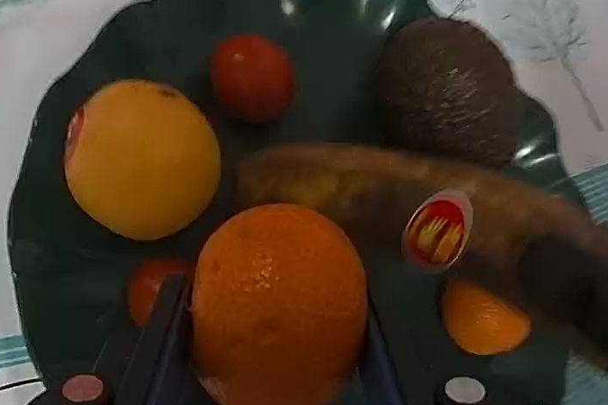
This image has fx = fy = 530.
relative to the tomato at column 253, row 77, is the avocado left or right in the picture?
Right.

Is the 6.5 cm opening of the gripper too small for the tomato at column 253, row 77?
No.

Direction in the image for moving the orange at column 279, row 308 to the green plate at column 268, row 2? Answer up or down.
Up.

